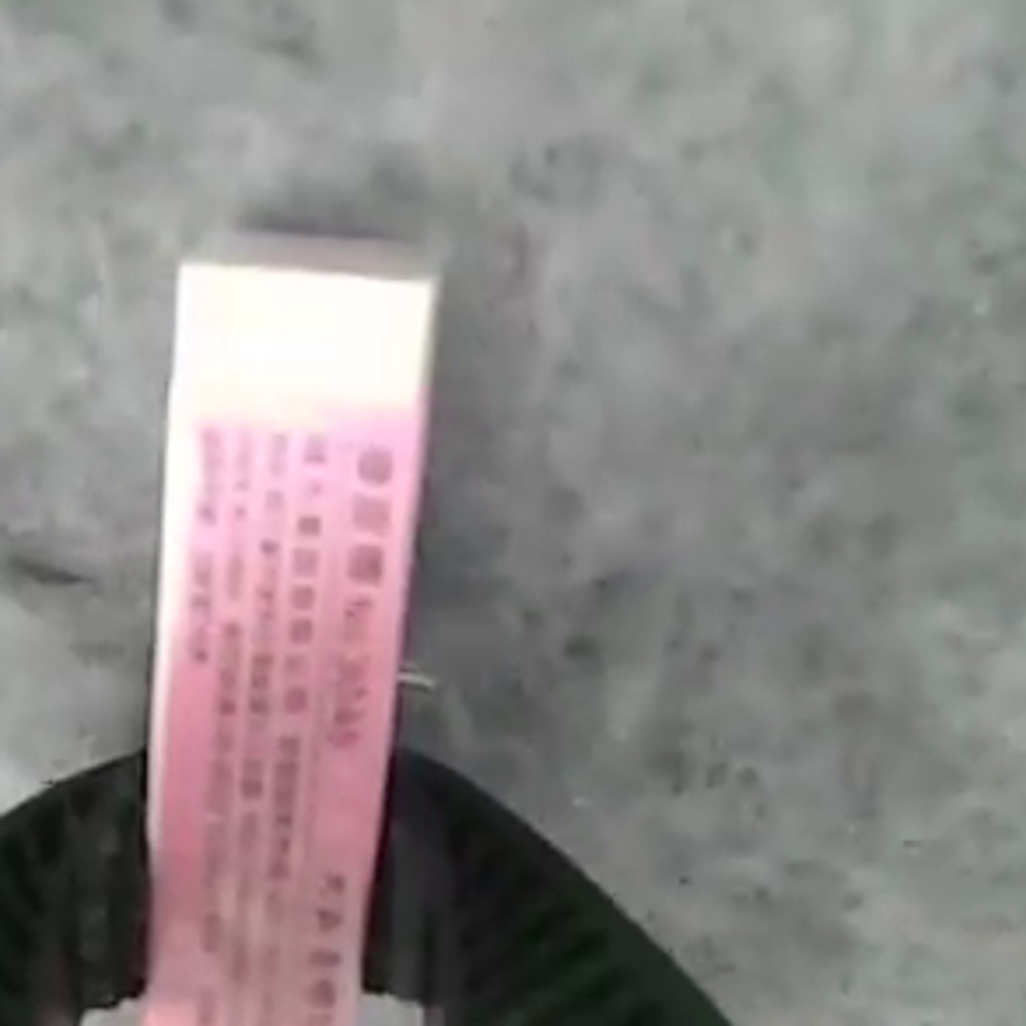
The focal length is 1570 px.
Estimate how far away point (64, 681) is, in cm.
12.0
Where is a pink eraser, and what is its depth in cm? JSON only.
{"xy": [302, 491], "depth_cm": 10.1}
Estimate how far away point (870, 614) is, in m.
0.12
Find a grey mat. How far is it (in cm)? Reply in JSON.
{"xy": [968, 243], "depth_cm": 10.7}
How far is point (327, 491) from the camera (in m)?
0.10
